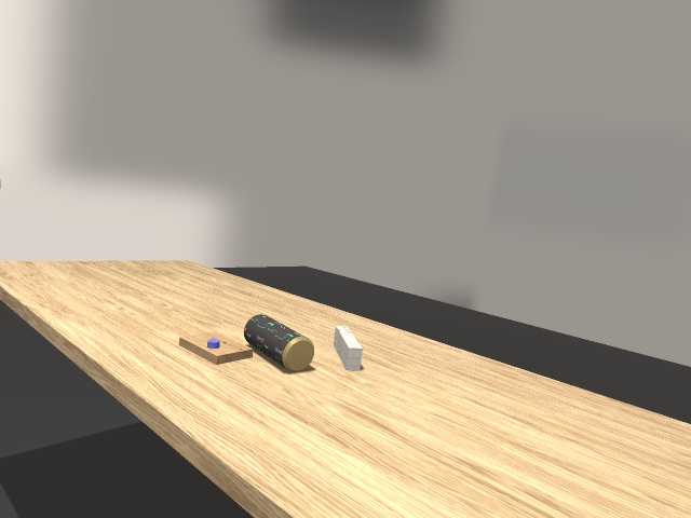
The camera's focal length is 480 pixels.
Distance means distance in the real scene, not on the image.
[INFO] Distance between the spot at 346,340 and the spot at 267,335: 125mm
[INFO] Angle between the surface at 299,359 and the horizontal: 90 deg
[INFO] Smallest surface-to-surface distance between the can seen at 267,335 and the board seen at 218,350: 9mm
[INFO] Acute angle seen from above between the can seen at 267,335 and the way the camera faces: 38 deg
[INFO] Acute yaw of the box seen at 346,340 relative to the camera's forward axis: 11 deg
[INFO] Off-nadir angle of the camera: 84 deg
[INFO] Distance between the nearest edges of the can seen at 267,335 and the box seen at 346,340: 53mm
